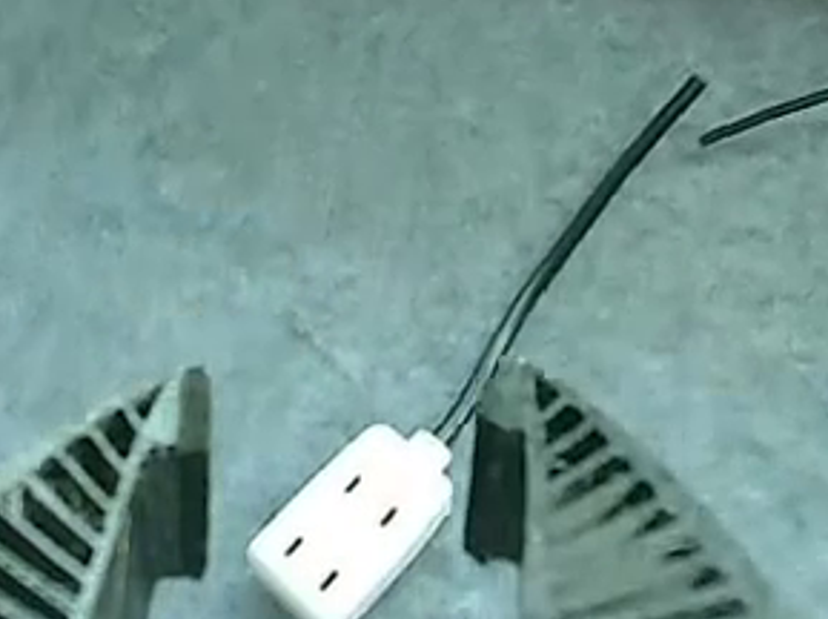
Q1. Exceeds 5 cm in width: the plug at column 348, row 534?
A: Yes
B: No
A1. B

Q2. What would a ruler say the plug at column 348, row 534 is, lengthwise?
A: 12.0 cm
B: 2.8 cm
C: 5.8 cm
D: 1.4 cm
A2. C

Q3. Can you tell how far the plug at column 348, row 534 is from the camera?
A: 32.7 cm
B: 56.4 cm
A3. A

